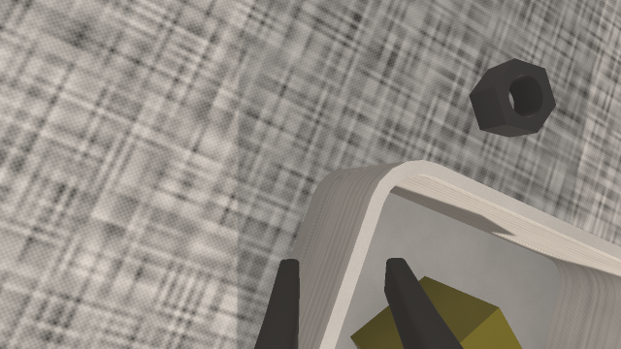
How far off is the nut at <523, 94> from whoever took this picture (inches)?
Answer: The nut at <523, 94> has a depth from the camera of 8.6 in.
Point <487, 184> and point <141, 290>: which of them is farther from the lens?
Answer: Of point <487, 184> and point <141, 290>, the more remote from the camera is point <487, 184>.
Can you see whether point <303, 4> or point <619, 91> is farther from the camera?
Answer: Of point <303, 4> and point <619, 91>, the one with the larger depth is point <619, 91>.
What's the z-distance of point <617, 82> from the camera (inches)?
Answer: The camera is separated from point <617, 82> by 9.9 in.
Of point <74, 172> and point <427, 28>, which sits deeper in the scene?
Answer: Between point <74, 172> and point <427, 28>, the greater distance from the camera belongs to point <427, 28>.
How far would I have to move to get from point <617, 82> to the nut at <523, 94> in a straight line (inches)?
Answer: Point <617, 82> and the nut at <523, 94> sit about 3.7 in from each other.
